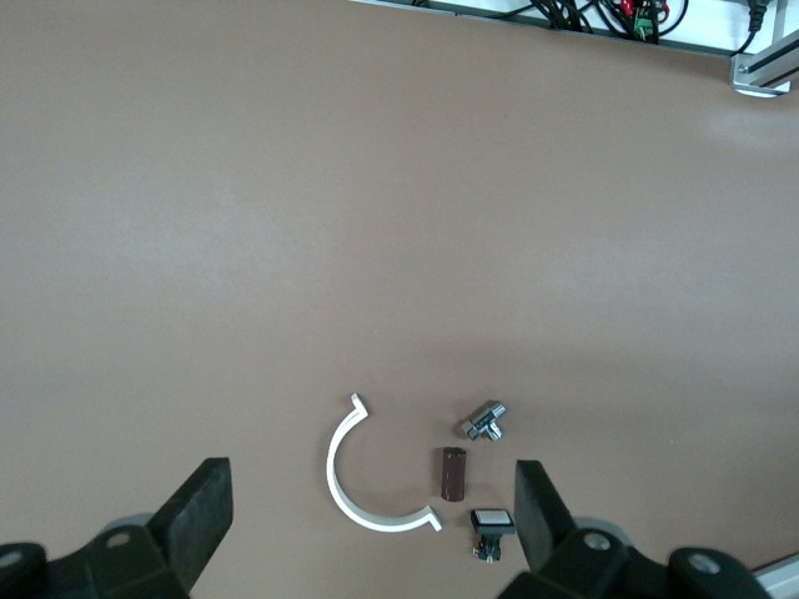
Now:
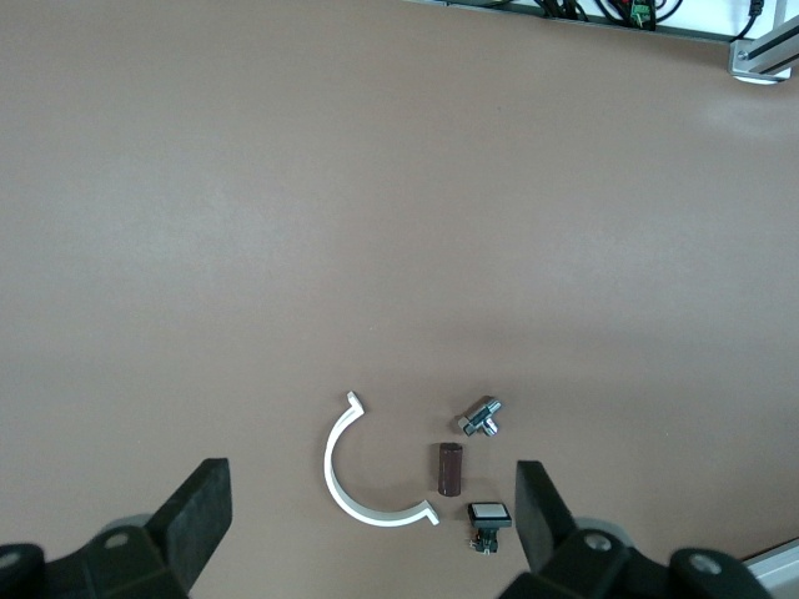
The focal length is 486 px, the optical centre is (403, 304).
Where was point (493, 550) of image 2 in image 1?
[496, 558]
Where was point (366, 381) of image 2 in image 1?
[370, 383]
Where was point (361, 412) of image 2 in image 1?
[365, 414]
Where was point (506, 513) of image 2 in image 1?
[509, 519]
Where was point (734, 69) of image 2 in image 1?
[735, 82]
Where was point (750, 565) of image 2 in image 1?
[757, 578]
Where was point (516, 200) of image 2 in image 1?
[521, 205]
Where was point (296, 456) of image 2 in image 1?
[298, 458]
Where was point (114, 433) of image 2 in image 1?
[115, 432]
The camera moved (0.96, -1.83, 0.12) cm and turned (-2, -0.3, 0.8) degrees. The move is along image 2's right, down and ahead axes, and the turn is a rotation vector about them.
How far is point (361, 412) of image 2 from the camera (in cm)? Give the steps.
Same point in image 1: (365, 414)
Lens distortion: small
Corrected for the turn = (365, 414) rotated by (2, 0.3, -0.8) degrees = (369, 397)
Shift in y = 397 - 412 = -15 px
Pixels from centre = 397 - 304 = 93 px
Depth = (focal length × move down - pixels from centre × move ahead) / shift = (486 × (-1.83) - 93 × 0.12) / (-15) = (-889.38 - 11.16) / (-15) = -900.54 / (-15) = 60.0 cm
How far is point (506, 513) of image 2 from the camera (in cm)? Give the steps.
Same point in image 1: (509, 519)
Lens distortion: small
Corrected for the turn = (509, 519) rotated by (2, 0.3, -0.8) degrees = (513, 498)
Shift in y = 498 - 513 = -15 px
Pixels from centre = 498 - 304 = 194 px
Depth = (focal length × move down - pixels from centre × move ahead) / shift = (486 × (-1.83) - 194 × 0.12) / (-15) = (-889.38 - 23.28) / (-15) = -912.66 / (-15) = 60.8 cm
